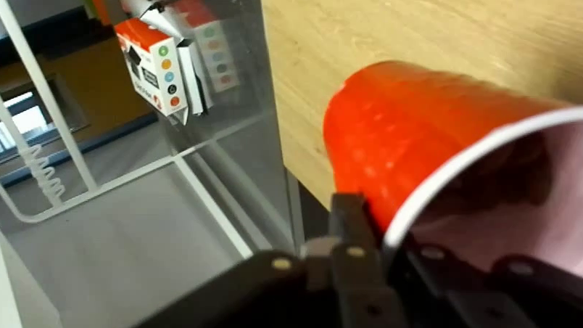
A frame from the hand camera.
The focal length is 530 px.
Is the cup at x=411, y=121 more in the foreground than the spot at x=560, y=292? Return a boolean.

false

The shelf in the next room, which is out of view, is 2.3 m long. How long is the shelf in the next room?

The shelf in the next room is 2.3 m long.

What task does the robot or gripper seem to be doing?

Gripping a cup

I need to know: is the spot at x=528, y=67 nearer the camera than the spot at x=112, y=197 is? Return a boolean.

true

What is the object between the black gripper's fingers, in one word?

Cup

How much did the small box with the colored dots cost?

I can't tell its price from the photo.

Depth reading at the spot at x=370, y=133?

17.7 centimetres

Checking: how far is the cup at x=411, y=121 from the spot at x=571, y=28?

22.1 centimetres

